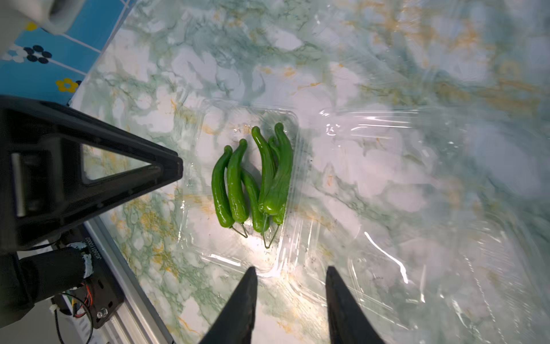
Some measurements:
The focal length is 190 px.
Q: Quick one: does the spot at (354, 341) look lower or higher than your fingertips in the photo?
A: lower
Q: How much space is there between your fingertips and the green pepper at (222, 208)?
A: roughly 6.8 in
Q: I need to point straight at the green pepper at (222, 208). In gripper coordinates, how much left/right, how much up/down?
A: 3.2 in left and 2.6 in down
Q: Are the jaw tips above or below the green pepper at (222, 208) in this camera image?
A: below
